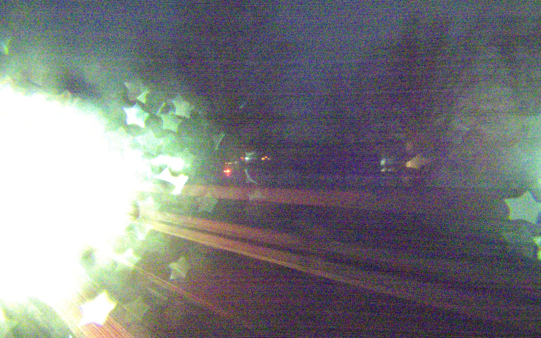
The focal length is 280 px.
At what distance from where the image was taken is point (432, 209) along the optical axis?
7.30 feet

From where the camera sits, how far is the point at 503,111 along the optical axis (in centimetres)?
1604

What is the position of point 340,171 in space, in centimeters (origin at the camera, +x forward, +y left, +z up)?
(2139, -562, -25)

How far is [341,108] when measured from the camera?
2098cm

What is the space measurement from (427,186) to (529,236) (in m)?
22.8

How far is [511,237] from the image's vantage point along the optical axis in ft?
6.35

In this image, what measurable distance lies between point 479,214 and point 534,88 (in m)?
20.0

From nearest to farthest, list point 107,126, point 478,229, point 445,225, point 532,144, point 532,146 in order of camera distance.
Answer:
point 478,229
point 445,225
point 532,146
point 532,144
point 107,126

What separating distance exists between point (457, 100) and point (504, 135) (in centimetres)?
405

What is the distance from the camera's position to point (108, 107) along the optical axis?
1223 inches

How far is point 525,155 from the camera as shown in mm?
16854

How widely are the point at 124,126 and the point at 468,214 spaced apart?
40832 millimetres

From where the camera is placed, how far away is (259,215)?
18870 millimetres

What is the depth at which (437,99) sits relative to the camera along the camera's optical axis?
18309mm

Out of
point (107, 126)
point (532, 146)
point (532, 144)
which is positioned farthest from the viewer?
point (107, 126)

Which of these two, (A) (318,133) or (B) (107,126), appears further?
(B) (107,126)

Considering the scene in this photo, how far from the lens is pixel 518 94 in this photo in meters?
16.7

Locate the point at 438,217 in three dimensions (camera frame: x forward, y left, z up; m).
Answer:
(2.18, -1.34, -0.37)

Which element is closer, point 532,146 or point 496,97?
point 532,146

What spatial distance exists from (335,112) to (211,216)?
1083 cm

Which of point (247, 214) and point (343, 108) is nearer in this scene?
point (247, 214)

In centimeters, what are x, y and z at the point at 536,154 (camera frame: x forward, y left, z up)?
(1576, -1516, 72)

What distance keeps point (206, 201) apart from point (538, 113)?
2070 cm
